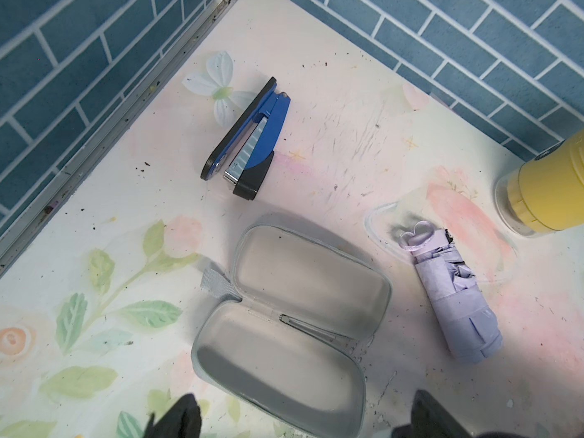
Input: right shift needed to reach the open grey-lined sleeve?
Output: no
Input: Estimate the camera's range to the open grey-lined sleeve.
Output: About 30.8 cm.
